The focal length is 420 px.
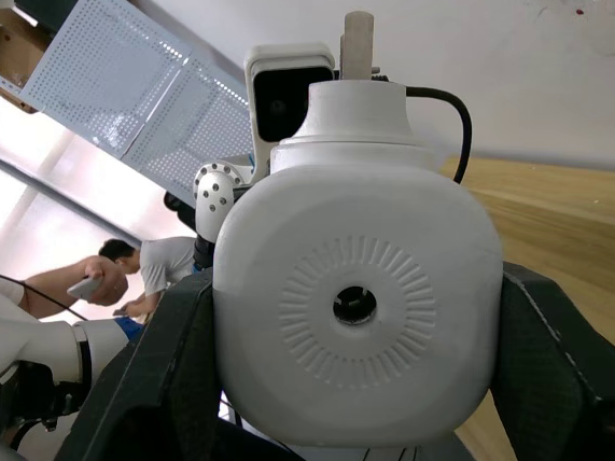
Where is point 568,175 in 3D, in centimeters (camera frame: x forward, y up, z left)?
(50.1, 6.6, -31.3)

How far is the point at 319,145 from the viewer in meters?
0.086

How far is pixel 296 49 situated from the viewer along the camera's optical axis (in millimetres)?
217

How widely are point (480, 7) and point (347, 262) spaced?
40.6cm

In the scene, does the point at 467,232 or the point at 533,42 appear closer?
the point at 467,232

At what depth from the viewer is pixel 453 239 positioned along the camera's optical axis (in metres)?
0.079

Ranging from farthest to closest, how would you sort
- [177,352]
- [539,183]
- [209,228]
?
[539,183] → [209,228] → [177,352]

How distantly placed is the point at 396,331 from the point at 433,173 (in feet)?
0.102

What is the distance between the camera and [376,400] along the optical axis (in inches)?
3.17

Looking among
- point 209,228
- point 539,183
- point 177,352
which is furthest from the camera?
point 539,183

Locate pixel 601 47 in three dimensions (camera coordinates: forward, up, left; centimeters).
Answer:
(30.8, 13.6, -21.8)

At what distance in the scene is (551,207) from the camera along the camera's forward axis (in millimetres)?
493

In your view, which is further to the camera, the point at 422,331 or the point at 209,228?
the point at 209,228

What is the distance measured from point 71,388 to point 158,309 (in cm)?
28.0

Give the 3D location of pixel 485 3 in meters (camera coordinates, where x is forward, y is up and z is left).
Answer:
(0.380, 0.207, -0.162)

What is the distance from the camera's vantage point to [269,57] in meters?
0.216

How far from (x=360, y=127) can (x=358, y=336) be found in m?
0.042

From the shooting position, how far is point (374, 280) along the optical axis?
80 mm

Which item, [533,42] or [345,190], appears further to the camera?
[533,42]

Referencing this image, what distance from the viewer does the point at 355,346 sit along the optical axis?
0.265ft

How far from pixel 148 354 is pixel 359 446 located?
0.045 meters

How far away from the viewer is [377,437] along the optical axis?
0.081m

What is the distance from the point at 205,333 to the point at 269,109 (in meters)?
0.172
